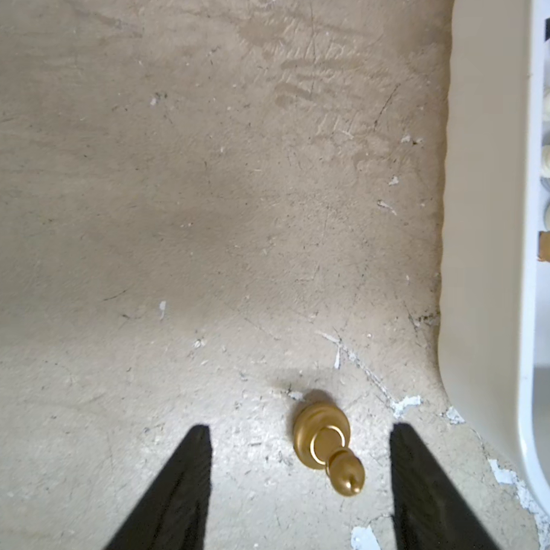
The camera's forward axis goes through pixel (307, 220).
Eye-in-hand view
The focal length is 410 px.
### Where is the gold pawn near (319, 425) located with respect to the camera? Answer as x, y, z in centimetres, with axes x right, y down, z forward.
(0.6, 8.0, 16.8)

